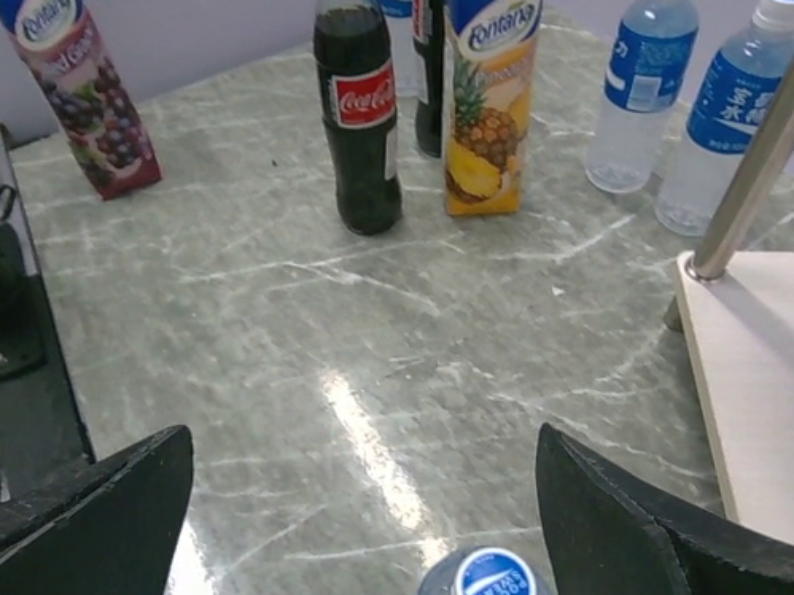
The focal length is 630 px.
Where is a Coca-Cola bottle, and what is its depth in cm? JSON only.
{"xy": [350, 34], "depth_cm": 45.6}
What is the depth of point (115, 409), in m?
0.53
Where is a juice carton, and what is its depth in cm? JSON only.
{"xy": [492, 21], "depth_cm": 45.8}
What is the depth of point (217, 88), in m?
0.78
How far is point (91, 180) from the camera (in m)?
0.65
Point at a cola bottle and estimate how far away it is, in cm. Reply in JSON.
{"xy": [425, 34], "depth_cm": 56.3}
